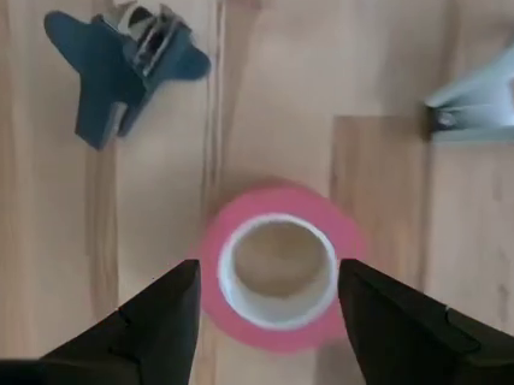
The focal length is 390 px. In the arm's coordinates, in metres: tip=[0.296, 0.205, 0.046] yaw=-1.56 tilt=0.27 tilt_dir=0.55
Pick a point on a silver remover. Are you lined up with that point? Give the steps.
Silver remover: at (484, 98)
Spot straight below the gripper: (282, 234)
Offset right in the picture ≈ 0.071 m
Offset up in the picture ≈ 0.053 m
Picture right, in the arm's axes = (cos(yaw), sin(yaw)) = (cos(-1.56), sin(-1.56)) = (0.011, -1.000)
Picture up, in the arm's axes = (-sin(yaw), cos(yaw)) = (1.000, 0.011)
Move = offset right × picture right + offset up × picture up = 0.071 × (0.011, -1.000) + 0.053 × (1.000, 0.011) = (0.054, -0.070) m
Target = tip + move = (0.296, 0.205) + (0.054, -0.070) = (0.350, 0.135) m
Distance to move = √(0.054² + (-0.070)²) = 0.088 m
Lined up (within 0.02 m)? 0.088 ≥ 0.02, so no
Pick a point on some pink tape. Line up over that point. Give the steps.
Pink tape: at (279, 265)
Spot straight below the gripper: (282, 234)
Offset right in the picture ≈ -0.001 m
Offset up in the picture ≈ -0.013 m
Picture right, in the arm's axes = (cos(yaw), sin(yaw)) = (cos(-1.56), sin(-1.56)) = (0.011, -1.000)
Picture up, in the arm's axes = (-sin(yaw), cos(yaw)) = (1.000, 0.011)
Move = offset right × picture right + offset up × picture up = -0.001 × (0.011, -1.000) + (-0.013) × (1.000, 0.011) = (-0.013, 0.001) m
Target = tip + move = (0.296, 0.205) + (-0.013, 0.001) = (0.283, 0.206) m
Distance to move = √((-0.013)² + 0.001²) = 0.013 m
Lined up to begin with (within 0.02 m)? 0.013 < 0.02, so yes
